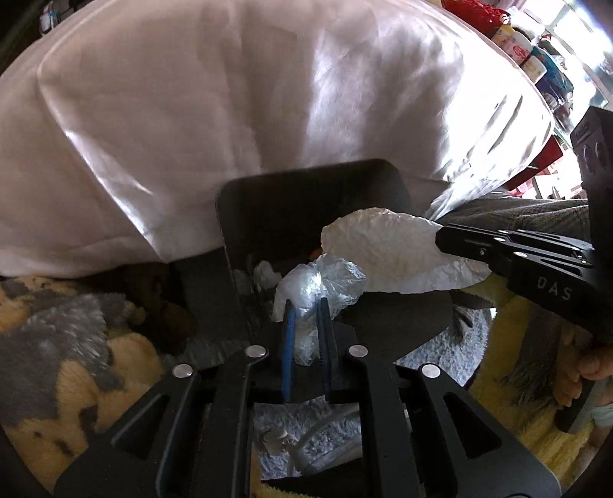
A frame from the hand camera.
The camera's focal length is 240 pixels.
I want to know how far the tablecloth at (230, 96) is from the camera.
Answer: 11.5 centimetres from the camera.
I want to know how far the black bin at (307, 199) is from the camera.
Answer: 26.4 centimetres from the camera.
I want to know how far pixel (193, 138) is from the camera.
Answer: 13.4 centimetres from the camera.
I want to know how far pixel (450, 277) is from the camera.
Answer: 14.2 centimetres from the camera.
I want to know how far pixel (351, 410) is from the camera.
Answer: 31.3 centimetres from the camera.
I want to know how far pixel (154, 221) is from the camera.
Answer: 18.7 centimetres from the camera.
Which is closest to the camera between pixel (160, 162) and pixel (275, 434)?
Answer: Pixel (160, 162), it seems.
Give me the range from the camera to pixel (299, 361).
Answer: About 13.0 centimetres from the camera.
